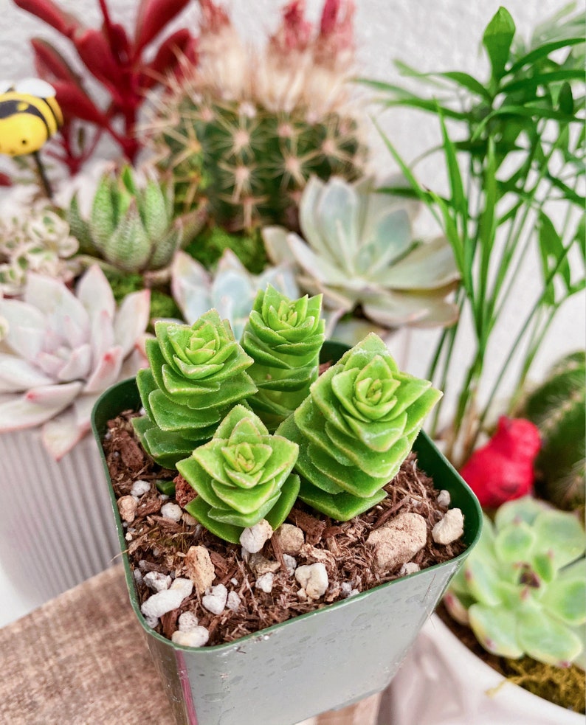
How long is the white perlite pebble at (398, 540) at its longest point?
1.2 centimeters
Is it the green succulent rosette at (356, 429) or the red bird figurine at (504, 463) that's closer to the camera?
The green succulent rosette
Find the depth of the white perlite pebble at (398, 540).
16.5 centimeters
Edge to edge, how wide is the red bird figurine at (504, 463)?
1.8 centimeters
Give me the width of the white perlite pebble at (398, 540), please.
0.8 centimeters
